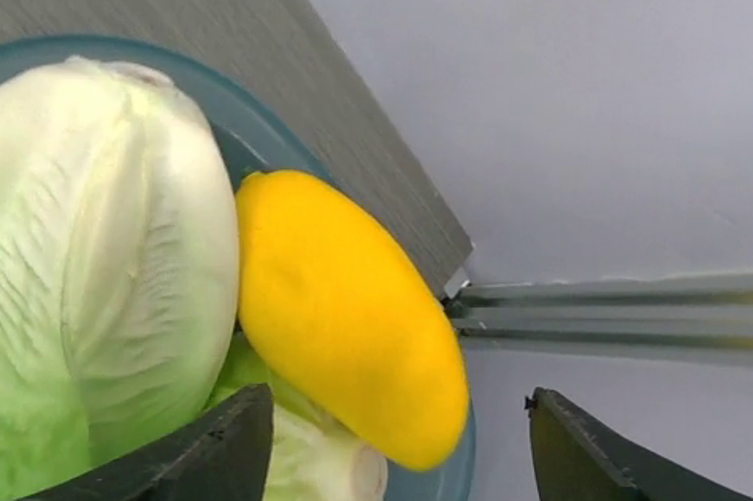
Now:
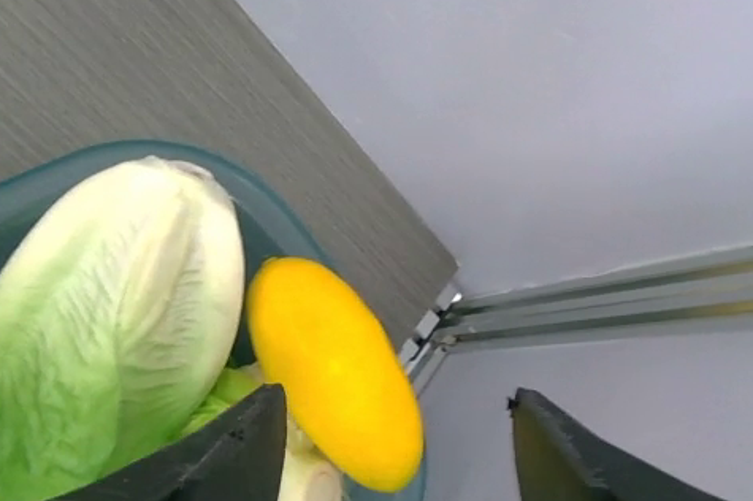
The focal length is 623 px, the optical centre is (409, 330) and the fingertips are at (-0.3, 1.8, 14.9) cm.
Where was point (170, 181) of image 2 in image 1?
[107, 93]
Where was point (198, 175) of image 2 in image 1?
[150, 80]
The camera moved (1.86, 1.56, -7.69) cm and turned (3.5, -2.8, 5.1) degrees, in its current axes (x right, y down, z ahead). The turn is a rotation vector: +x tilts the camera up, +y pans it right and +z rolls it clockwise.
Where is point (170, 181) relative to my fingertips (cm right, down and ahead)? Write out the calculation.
Same point in image 1: (107, 93)
Lens distortion: small
With the camera's turn undone = (107, 93) rotated by (-3.5, 2.8, -5.1) degrees = (132, 165)
Shift in x = 132 − 170 = -38 px
Pixels from centre = 132 − 409 = -277 px
Depth = (focal length × move right − pixels from centre × move ahead) ÷ shift = (623 × 1.86 − (-277) × (-7.69)) ÷ (-38) = (1158.78 − 2130.13) ÷ (-38) = -971.35 ÷ (-38) = 25.6 cm
Right of the camera = (x − centre x) × depth ÷ focal length = (170 − 409) × 25.6 ÷ 623 = -9.8 cm
Down from the camera = (y − centre y) × depth ÷ focal length = (181 − 330) × 25.6 ÷ 623 = -6.1 cm
From the fingertips = (right, down, depth) − fingertips = (-9.8, -6.1, 25.6) − (-0.3, 1.8, 14.9) = (-9.5, -7.9, 10.7) cm
Would the fingertips close on that exact spot? no
